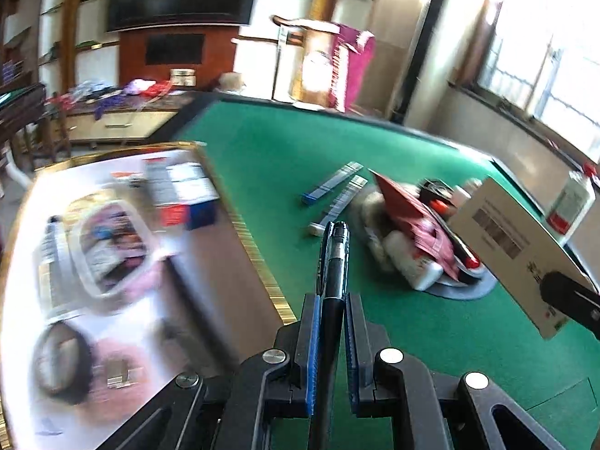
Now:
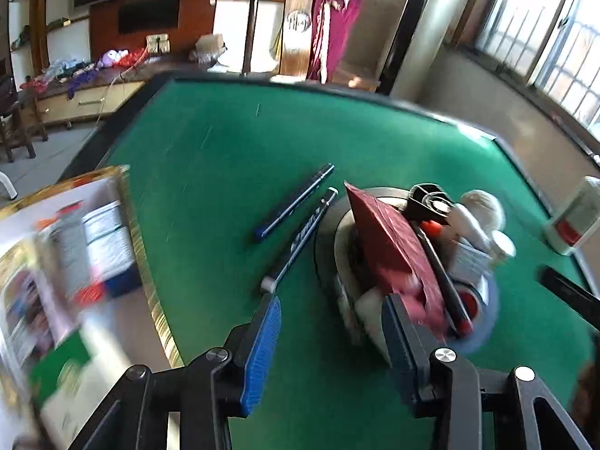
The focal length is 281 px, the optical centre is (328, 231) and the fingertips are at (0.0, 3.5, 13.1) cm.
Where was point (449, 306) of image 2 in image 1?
[457, 252]
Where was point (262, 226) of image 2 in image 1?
[308, 194]
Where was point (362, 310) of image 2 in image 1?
[389, 244]
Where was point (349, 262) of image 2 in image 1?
[375, 223]
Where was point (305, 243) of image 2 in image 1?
[343, 209]
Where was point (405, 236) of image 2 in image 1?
[418, 202]
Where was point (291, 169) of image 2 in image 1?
[325, 166]
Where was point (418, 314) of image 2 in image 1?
[433, 245]
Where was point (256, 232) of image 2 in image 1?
[304, 197]
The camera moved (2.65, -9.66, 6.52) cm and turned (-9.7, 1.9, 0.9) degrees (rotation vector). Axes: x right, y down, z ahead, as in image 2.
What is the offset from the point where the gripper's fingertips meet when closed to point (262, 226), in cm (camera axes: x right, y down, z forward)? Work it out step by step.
In image 1: (308, 194)
Lens distortion: small
Corrected for the turn = (308, 194) rotated by (9.7, -1.9, -0.9) degrees = (297, 144)
Parallax in y = 144 - 226 = -82 px
Pixels from centre = 144 - 231 = -87 px
Depth = (focal length × move down - pixels from centre × move ahead) / parallax = (281 × (-9.66) - (-87) × 6.52) / (-82) = (-2714.46 - (-567.24)) / (-82) = -2147.22 / (-82) = 26.2 cm
Right of the camera = (x - centre x) × depth / focal length = (262 - 328) × 26.2 / 281 = -6.2 cm
Down from the camera = (y - centre y) × depth / focal length = (226 - 231) × 26.2 / 281 = -0.5 cm
From the fingertips = (right, down, depth) - fingertips = (-6.2, -0.5, 26.2) - (0.0, 3.5, 13.1) = (-6.2, -4.0, 13.1) cm
Would the fingertips close on that exact spot? no
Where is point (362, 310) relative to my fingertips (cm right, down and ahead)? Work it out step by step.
In image 1: (389, 244)
Lens distortion: small
Corrected for the turn = (389, 244) rotated by (9.7, -1.9, -0.9) degrees = (379, 195)
Parallax in y = 195 - 310 = -115 px
Pixels from centre = 195 - 231 = -36 px
Depth = (focal length × move down - pixels from centre × move ahead) / parallax = (281 × (-9.66) - (-36) × 6.52) / (-115) = (-2714.46 - (-234.72)) / (-115) = -2479.74 / (-115) = 21.6 cm
Right of the camera ≈ 2.7 cm
Down from the camera ≈ 6.2 cm
From the fingertips = (right, down, depth) - fingertips = (2.7, 6.2, 21.6) - (0.0, 3.5, 13.1) = (2.7, 2.7, 8.5) cm
Would the fingertips close on that exact spot? no
